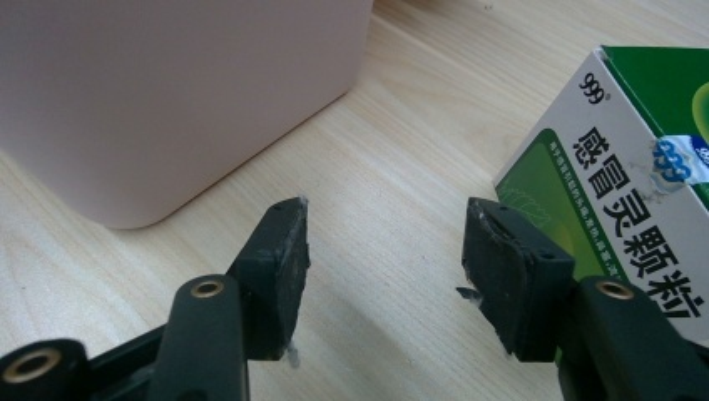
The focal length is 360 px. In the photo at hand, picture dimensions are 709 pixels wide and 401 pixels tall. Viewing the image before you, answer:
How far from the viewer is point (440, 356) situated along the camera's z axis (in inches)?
5.21

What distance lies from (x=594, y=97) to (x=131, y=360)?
0.460ft

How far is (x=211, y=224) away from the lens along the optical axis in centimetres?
15.0

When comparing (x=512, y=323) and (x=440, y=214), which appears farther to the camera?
(x=440, y=214)

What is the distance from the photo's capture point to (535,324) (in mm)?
74

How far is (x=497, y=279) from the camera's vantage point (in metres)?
0.084

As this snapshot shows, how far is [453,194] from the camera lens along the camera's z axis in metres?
0.171

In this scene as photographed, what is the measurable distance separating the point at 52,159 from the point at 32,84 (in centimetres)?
2.7

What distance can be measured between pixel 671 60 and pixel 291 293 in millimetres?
134

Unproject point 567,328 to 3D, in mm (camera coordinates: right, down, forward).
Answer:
(43, 25, 71)

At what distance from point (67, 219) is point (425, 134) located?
0.164 m

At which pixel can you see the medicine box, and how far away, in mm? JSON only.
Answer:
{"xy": [619, 192], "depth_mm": 106}

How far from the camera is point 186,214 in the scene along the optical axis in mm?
151

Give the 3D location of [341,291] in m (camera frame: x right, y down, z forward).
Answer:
(-0.004, 0.035, 0.141)

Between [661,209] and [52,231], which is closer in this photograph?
[661,209]

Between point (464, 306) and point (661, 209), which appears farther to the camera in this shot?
point (464, 306)

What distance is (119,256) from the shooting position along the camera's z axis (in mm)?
139

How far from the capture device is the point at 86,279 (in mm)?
133
